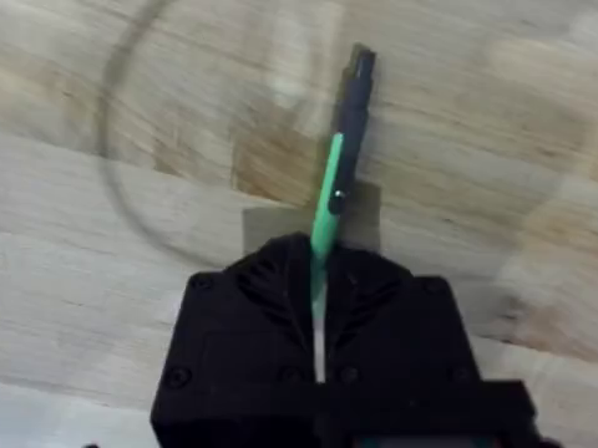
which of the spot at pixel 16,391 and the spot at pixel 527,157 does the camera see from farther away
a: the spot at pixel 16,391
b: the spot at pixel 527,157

a

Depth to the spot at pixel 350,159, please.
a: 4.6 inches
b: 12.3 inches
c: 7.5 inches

c

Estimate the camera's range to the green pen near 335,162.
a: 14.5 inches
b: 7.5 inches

b

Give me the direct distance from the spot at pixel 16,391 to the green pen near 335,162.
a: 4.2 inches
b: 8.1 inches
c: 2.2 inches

b

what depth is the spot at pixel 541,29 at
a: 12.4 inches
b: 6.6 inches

b

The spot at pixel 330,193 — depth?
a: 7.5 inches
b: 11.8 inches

a

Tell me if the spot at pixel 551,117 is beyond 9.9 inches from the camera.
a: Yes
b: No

b

